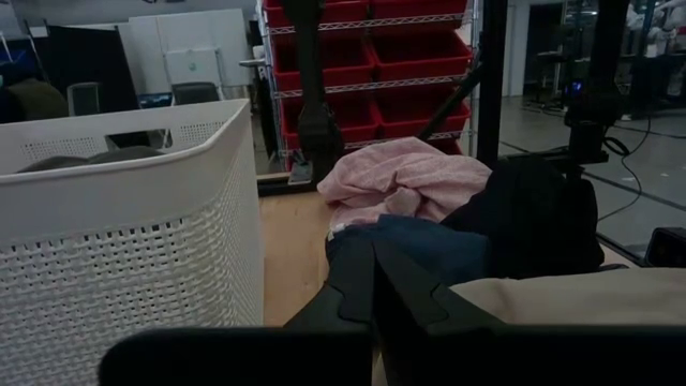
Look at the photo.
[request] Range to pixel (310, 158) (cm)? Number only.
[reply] 77.0
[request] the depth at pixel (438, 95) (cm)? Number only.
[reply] 212.2
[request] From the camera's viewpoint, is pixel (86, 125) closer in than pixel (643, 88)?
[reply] Yep
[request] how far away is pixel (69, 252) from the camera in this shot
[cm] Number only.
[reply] 13.8
